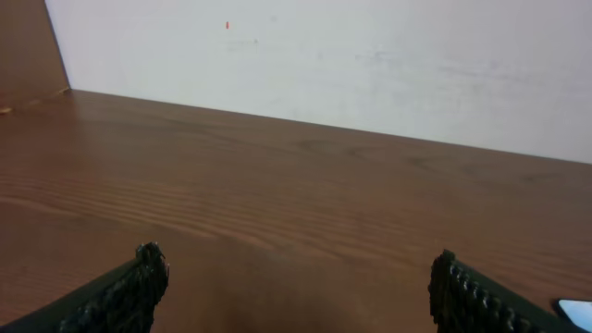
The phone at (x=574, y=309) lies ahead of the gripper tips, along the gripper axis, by 0.13 m.
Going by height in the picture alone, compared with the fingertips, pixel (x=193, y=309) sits lower.
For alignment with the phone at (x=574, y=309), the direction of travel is right.
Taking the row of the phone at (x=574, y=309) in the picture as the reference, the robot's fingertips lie above it.
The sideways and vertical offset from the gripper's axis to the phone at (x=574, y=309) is 0.27 m to the right and 0.18 m down.
